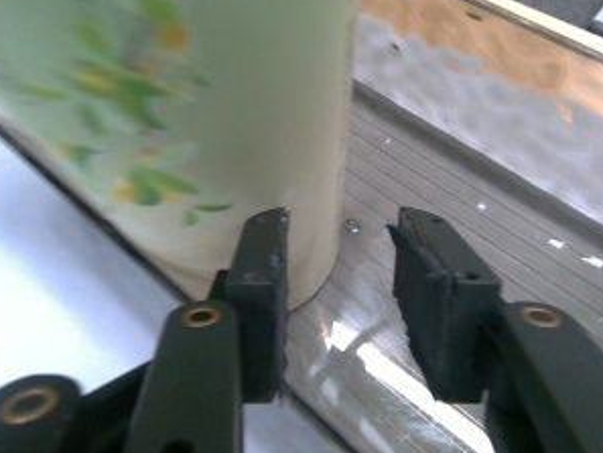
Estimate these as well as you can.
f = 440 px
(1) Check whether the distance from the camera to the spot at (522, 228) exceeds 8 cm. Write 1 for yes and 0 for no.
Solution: 1
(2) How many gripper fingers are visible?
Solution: There are two gripper fingers visible.
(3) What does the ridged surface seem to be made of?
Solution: The ridged surface seems to be made of shiny metal.
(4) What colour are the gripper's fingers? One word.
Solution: Black
